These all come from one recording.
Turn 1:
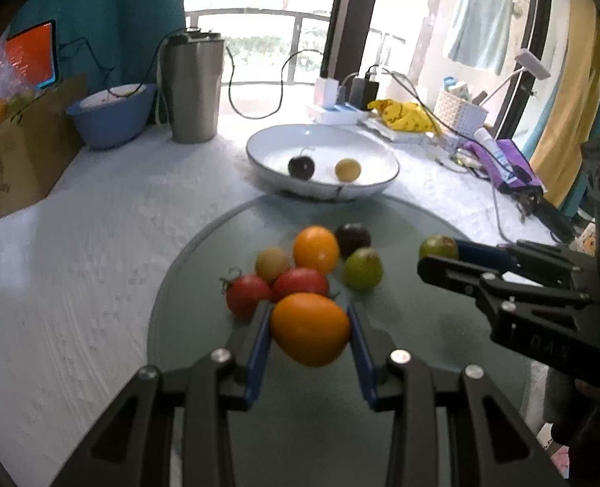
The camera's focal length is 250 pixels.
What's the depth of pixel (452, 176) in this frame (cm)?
The camera is 34.2 centimetres from pixel (452, 176).
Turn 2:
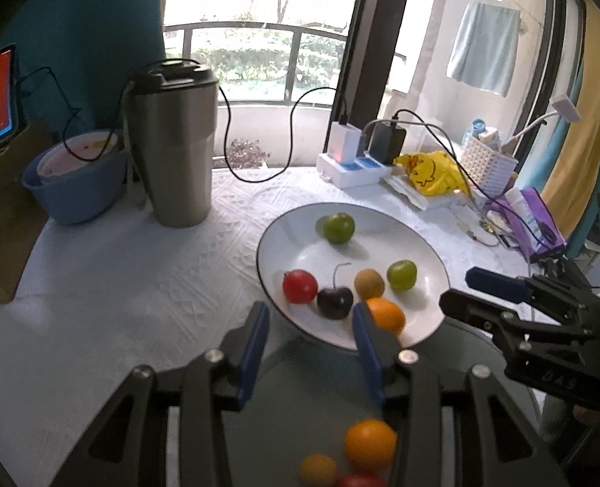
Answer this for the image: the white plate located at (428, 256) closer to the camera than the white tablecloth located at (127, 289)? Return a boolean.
False
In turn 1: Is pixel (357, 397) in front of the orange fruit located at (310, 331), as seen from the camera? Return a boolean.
False
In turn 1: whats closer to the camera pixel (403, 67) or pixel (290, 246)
That's pixel (290, 246).
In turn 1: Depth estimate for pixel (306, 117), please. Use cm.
That's 43.8 centimetres.
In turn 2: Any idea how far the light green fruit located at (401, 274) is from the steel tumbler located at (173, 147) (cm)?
23.2 centimetres
